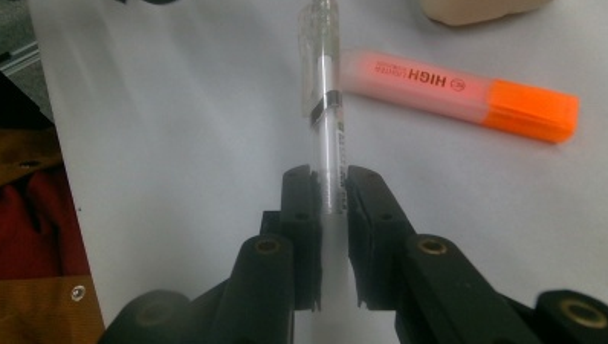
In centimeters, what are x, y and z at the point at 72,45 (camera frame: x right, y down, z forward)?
(-15.8, -8.7, 22.3)

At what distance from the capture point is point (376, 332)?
148 mm

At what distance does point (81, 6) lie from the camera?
234mm

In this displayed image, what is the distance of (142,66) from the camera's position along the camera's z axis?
0.691 ft

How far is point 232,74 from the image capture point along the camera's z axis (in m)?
0.202

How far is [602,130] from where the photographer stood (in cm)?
16.9

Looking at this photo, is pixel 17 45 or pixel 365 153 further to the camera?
pixel 17 45

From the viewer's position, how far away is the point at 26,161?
0.979 feet

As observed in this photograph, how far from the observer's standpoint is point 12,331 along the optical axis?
0.225 meters

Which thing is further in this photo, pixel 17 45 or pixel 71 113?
pixel 17 45

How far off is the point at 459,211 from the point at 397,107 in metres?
0.063

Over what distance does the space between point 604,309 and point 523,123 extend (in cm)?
13.3

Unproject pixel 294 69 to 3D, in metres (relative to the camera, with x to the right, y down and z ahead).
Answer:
(-0.006, -0.061, 0.199)

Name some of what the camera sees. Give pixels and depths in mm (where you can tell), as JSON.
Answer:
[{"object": "orange highlighter", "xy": [456, 89], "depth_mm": 169}, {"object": "clear pen", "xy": [323, 104]}]

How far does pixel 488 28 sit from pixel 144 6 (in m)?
0.224

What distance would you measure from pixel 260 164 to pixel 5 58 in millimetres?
1487

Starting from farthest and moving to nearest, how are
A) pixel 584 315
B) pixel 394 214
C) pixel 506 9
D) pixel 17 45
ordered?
pixel 17 45
pixel 506 9
pixel 394 214
pixel 584 315

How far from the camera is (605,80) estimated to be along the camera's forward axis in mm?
178
